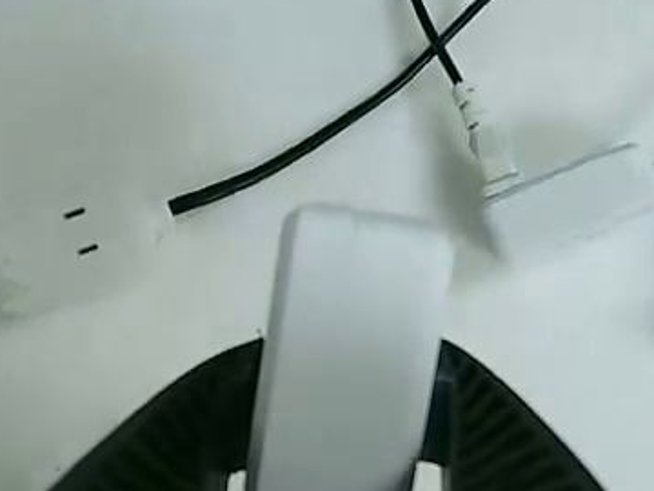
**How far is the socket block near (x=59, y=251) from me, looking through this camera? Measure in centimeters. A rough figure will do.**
roughly 24 cm

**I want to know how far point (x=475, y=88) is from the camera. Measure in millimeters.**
roughly 253 mm

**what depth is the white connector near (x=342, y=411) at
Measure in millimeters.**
roughly 114 mm

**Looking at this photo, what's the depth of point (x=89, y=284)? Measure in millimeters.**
roughly 248 mm

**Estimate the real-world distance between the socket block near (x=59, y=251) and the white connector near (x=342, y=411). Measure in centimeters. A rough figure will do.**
roughly 15 cm

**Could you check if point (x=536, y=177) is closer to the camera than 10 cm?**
no

